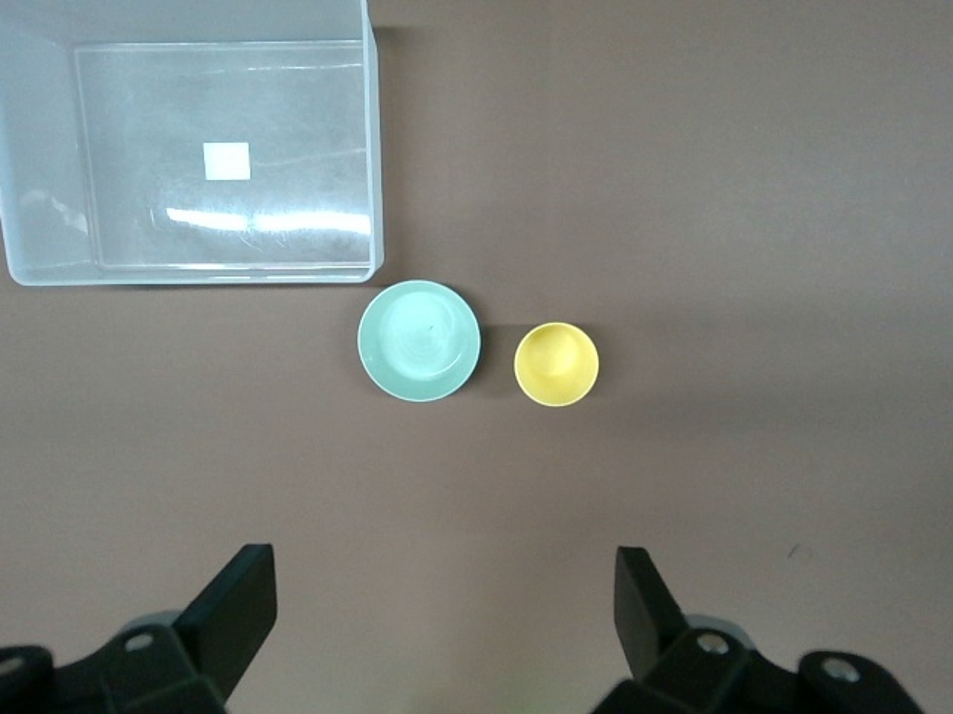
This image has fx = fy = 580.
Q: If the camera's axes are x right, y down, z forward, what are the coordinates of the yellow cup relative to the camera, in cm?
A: (7.4, -0.5, 56.4)
